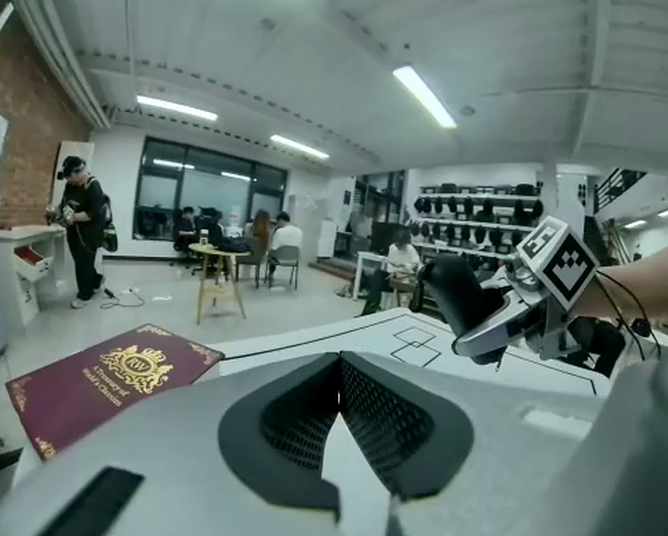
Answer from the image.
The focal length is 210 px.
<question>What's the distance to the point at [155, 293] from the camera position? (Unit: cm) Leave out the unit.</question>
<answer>216.6</answer>
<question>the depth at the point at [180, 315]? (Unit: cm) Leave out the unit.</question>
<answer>185.8</answer>
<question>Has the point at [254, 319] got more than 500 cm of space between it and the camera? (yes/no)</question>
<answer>No</answer>
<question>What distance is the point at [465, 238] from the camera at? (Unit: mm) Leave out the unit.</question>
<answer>2797</answer>
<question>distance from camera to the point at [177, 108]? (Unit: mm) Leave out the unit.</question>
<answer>2013</answer>
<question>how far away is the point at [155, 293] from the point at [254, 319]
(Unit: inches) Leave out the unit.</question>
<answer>55.2</answer>
